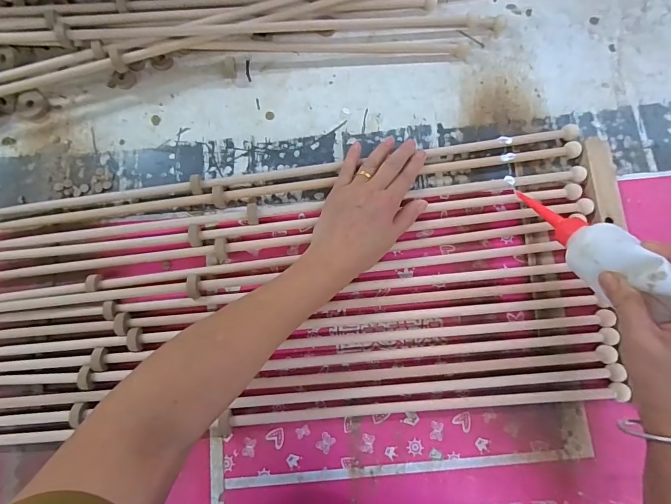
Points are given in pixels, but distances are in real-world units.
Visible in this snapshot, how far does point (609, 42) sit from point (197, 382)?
2.052 feet

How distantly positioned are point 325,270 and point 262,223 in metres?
0.119

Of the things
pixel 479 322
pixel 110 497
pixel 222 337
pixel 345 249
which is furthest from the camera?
pixel 479 322

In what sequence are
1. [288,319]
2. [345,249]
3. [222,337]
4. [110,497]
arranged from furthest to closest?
[345,249]
[288,319]
[222,337]
[110,497]

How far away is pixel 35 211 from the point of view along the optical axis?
0.439 meters

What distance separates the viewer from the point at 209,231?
431mm

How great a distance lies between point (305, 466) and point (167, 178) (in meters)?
0.363

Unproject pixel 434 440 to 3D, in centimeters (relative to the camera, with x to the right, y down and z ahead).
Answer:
(10.4, 20.0, 41.6)

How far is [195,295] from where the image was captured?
0.415m

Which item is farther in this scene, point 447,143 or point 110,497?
point 447,143

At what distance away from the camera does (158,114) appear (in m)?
0.469

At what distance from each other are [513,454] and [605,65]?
482mm

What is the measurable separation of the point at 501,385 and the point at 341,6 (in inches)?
19.32

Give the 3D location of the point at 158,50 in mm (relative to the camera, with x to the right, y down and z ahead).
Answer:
(-214, -244, 451)

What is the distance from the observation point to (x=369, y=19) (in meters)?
0.496

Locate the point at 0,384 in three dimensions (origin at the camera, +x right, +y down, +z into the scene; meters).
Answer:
(-0.369, 0.146, 0.410)

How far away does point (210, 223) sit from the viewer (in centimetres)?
44.7

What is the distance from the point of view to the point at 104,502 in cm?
22.5

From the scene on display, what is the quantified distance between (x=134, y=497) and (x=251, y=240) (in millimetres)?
266

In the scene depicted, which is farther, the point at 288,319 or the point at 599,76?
the point at 599,76

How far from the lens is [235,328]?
0.326 meters

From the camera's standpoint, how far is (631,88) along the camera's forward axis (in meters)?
0.491
